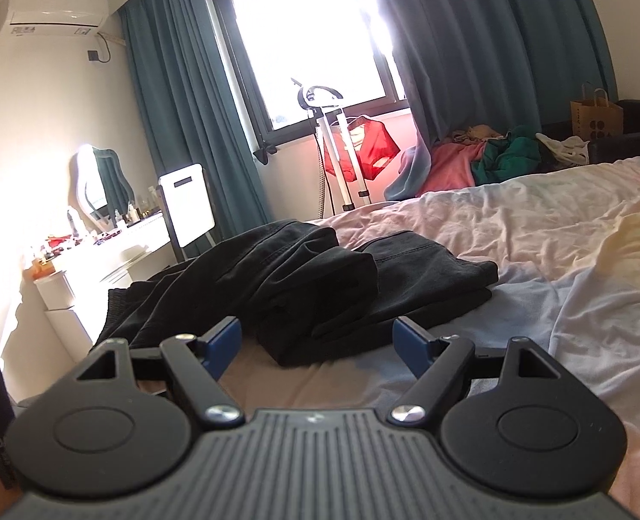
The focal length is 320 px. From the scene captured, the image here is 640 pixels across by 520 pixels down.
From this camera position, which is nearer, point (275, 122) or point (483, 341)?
point (483, 341)

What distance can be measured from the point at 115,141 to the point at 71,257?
3.413 feet

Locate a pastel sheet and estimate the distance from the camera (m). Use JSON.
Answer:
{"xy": [547, 238], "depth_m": 0.444}

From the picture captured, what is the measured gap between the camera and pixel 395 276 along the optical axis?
45.8 cm

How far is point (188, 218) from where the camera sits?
1469mm

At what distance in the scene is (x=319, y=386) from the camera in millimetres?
337

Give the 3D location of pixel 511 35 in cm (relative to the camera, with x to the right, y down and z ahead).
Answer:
(102.7, -118.0, 115.0)

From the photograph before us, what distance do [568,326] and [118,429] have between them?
0.39 m

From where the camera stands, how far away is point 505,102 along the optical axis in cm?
134.8

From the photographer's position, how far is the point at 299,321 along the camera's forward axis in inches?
15.76

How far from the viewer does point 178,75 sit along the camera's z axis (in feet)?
5.70

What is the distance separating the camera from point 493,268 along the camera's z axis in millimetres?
387

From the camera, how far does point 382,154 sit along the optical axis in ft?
4.60

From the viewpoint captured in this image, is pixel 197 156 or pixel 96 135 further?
pixel 197 156

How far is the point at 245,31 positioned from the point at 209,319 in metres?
2.06

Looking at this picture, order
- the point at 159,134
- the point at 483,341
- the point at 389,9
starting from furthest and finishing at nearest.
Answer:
the point at 159,134
the point at 389,9
the point at 483,341

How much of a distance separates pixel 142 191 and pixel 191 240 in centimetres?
77.9

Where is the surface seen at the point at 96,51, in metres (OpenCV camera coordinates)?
(-1.566, -1.438, 1.450)
